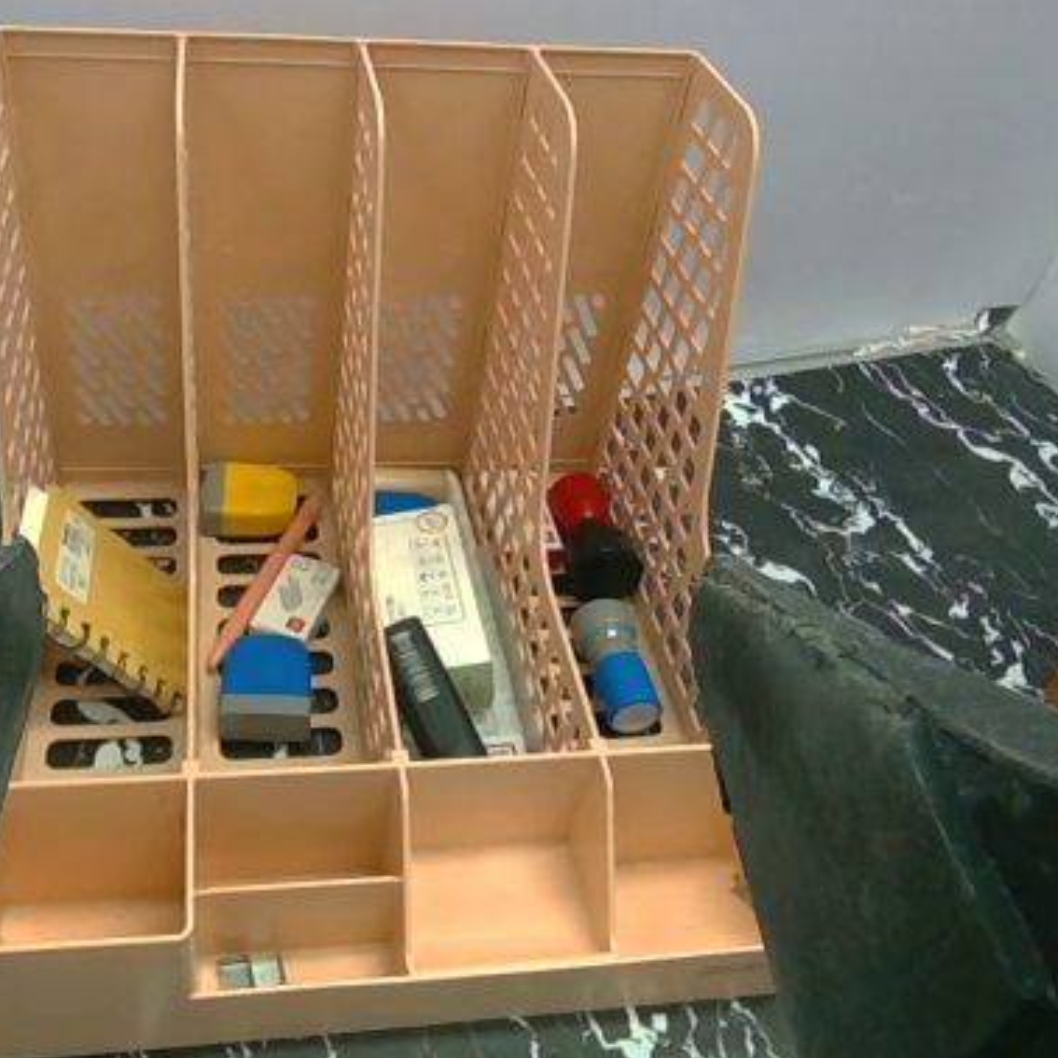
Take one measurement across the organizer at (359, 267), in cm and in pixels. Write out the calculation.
True size ≈ 40.3 cm
Edge pixels: (363, 43), (363, 1028)
Size in pixels = 1028 − 43 = 985 px
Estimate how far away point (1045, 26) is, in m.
0.718
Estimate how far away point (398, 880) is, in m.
0.410
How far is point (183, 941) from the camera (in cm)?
36.3
